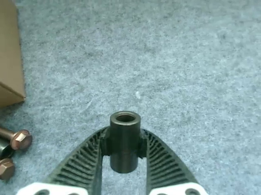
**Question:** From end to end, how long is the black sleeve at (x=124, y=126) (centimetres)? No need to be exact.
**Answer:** 4

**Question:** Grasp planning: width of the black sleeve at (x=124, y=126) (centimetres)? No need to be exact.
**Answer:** 2

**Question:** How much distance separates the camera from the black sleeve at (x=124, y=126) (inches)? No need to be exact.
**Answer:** 4

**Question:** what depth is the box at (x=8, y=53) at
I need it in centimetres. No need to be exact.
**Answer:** 20

